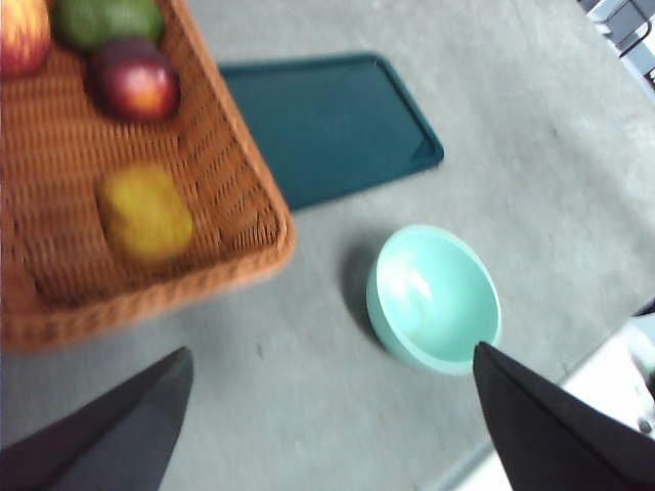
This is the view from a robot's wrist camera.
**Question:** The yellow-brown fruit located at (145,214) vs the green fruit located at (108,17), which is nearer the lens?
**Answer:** The yellow-brown fruit

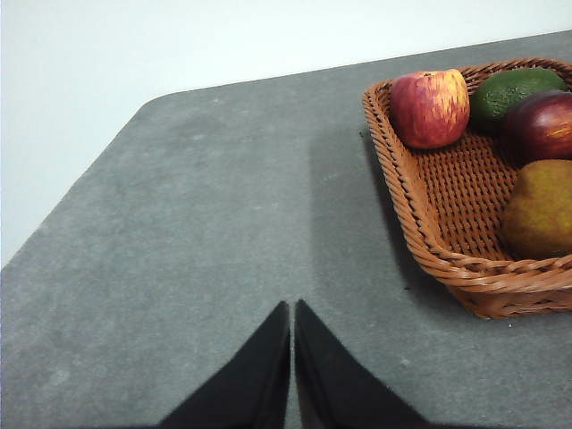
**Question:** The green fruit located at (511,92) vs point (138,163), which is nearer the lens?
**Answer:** The green fruit located at (511,92)

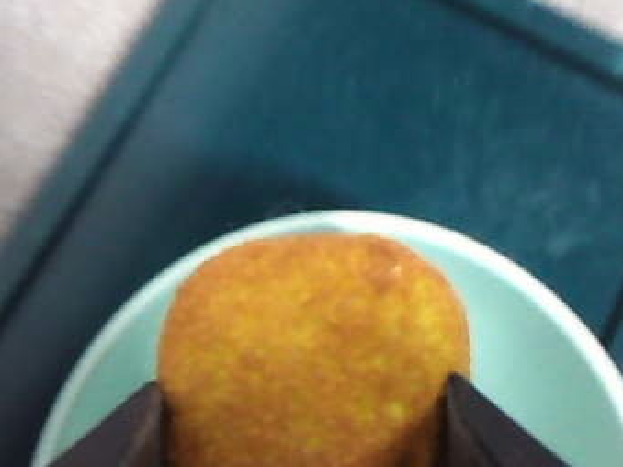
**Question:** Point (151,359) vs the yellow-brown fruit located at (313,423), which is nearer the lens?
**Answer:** The yellow-brown fruit located at (313,423)

